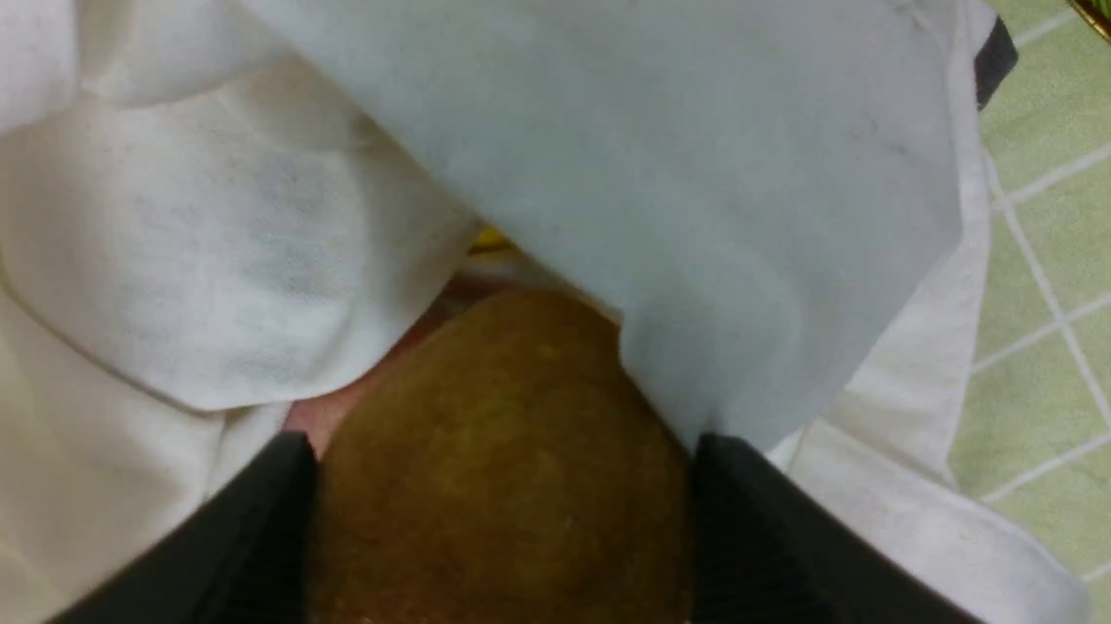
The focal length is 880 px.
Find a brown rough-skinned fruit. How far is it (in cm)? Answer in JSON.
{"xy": [504, 505], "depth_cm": 9.5}
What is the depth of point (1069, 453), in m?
0.260
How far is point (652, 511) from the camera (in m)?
0.101
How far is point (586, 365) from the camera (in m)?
0.107
